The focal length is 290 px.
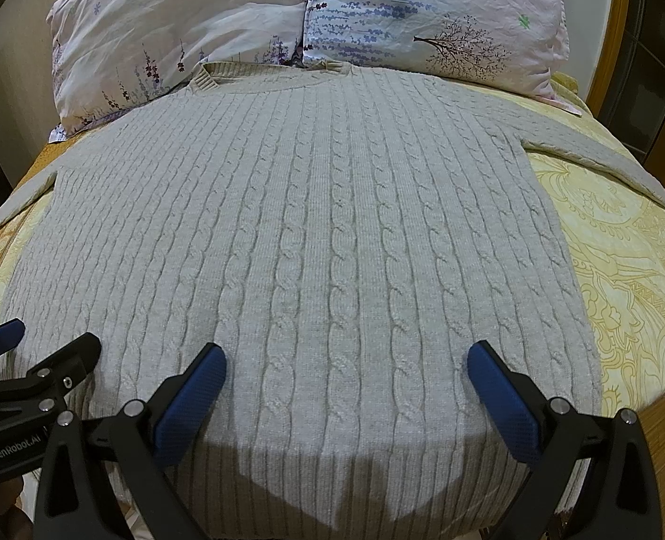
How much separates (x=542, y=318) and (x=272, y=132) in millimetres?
232

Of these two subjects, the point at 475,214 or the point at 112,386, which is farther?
the point at 475,214

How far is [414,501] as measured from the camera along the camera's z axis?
7.7cm

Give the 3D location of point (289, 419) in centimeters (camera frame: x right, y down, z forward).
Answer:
(-1.7, 5.6, 9.7)

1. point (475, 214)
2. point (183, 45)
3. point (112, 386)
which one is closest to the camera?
point (112, 386)

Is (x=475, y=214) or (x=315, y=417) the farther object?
(x=475, y=214)

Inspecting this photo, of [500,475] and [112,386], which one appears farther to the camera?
[112,386]

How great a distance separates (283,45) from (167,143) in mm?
229

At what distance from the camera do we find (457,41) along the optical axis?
0.892ft

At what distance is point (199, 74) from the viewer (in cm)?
31.2

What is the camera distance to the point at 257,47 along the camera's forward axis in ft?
1.004

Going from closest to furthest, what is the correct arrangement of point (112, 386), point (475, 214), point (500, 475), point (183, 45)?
point (500, 475) → point (112, 386) → point (475, 214) → point (183, 45)

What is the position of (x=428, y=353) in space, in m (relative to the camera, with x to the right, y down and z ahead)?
(0.038, 0.034, 0.109)

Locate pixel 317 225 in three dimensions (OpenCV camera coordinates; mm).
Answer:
(-8, -23, 152)

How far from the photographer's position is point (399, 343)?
0.370ft

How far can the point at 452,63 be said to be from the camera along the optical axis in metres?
0.302

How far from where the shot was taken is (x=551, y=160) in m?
0.207

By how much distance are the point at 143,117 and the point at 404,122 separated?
13.19 inches

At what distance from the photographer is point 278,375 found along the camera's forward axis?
10.7cm

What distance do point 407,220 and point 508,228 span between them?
2.44 inches

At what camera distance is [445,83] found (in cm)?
28.5

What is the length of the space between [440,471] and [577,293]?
11.6cm

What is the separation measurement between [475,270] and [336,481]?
0.370 feet
